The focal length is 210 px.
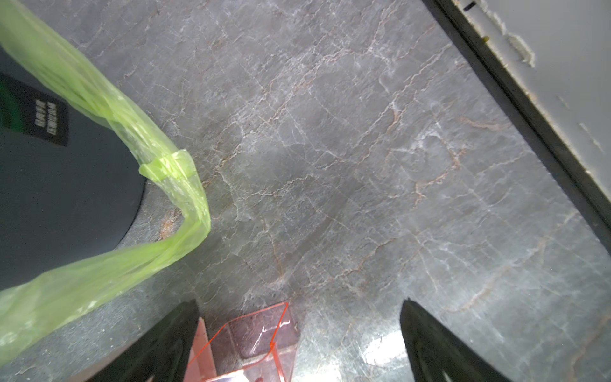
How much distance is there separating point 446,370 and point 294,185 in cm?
12.0

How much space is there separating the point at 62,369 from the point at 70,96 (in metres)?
0.215

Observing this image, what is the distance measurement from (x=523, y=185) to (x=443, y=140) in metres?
0.053

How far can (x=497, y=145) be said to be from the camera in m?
0.140

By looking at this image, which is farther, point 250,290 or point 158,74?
point 158,74

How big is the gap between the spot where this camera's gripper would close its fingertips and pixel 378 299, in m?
0.073

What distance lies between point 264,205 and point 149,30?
194 mm

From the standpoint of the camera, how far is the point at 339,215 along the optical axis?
153 mm

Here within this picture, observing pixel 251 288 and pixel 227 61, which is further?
pixel 227 61

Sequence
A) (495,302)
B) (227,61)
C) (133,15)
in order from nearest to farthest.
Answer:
(495,302) → (227,61) → (133,15)

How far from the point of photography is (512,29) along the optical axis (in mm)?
166

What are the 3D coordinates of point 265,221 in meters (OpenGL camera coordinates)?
(-0.026, -0.022, -0.162)

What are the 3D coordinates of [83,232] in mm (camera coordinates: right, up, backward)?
(-149, -27, -147)

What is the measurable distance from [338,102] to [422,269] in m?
0.124

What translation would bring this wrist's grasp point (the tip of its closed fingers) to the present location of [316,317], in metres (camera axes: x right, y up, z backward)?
(0.012, -0.032, -0.053)

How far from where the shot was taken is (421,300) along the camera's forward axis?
0.138 m

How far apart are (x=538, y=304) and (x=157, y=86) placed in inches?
12.44

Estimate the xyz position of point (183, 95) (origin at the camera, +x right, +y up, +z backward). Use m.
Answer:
(-0.101, 0.077, -0.187)

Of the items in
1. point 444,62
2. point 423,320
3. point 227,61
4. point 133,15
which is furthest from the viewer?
point 133,15

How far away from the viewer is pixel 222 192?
0.170 metres

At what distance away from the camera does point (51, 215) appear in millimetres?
125

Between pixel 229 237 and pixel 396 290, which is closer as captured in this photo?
pixel 396 290

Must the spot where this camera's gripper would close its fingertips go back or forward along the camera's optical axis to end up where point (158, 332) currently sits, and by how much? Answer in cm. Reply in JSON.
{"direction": "back", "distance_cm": 2.2}

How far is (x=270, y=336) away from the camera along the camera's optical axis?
15.2 cm

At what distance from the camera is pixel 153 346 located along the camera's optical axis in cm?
6.9

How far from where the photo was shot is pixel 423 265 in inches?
5.50

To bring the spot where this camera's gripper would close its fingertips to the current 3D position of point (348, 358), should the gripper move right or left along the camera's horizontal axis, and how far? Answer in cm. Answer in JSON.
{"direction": "right", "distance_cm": 3.2}
